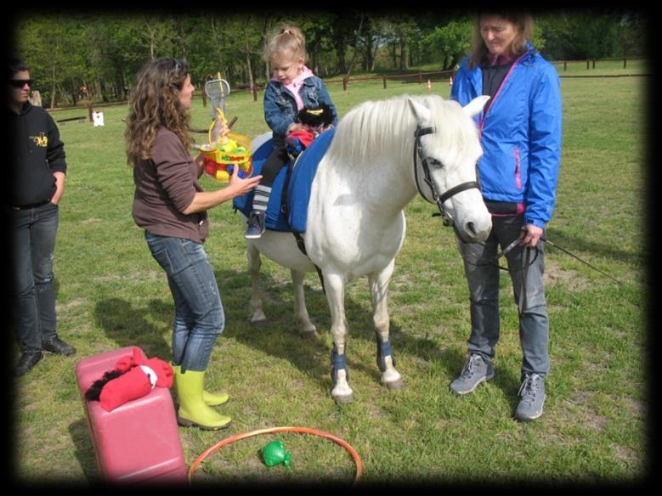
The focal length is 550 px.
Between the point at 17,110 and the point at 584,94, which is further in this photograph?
the point at 584,94

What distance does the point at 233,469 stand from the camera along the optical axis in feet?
10.7

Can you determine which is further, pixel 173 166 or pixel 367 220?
pixel 367 220

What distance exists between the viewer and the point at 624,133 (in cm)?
1343

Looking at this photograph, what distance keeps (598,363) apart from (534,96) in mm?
2175

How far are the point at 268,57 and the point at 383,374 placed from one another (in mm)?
2514

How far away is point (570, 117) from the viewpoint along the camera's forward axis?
17141mm

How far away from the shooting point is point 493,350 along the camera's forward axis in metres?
4.05

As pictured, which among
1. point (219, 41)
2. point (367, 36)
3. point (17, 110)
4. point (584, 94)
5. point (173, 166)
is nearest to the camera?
point (173, 166)

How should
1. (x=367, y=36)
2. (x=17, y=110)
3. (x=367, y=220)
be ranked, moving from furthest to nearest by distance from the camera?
(x=367, y=36)
(x=17, y=110)
(x=367, y=220)

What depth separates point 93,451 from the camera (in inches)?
137

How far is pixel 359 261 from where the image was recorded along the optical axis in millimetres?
3680

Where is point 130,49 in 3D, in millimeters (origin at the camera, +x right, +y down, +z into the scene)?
(-18302, -18109, 50312)

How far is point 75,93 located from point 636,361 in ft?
196

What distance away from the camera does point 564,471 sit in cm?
308

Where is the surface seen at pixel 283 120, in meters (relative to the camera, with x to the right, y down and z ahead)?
(-0.36, -0.97, 4.17)

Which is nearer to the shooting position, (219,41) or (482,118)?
(482,118)

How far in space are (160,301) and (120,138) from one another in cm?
1597

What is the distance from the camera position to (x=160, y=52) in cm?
4769

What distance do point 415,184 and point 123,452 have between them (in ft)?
7.03

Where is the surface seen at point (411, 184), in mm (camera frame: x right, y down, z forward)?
(495, -388, 3383)

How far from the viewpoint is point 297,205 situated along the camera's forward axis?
3.73 meters

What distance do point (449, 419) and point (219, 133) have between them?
2376 millimetres
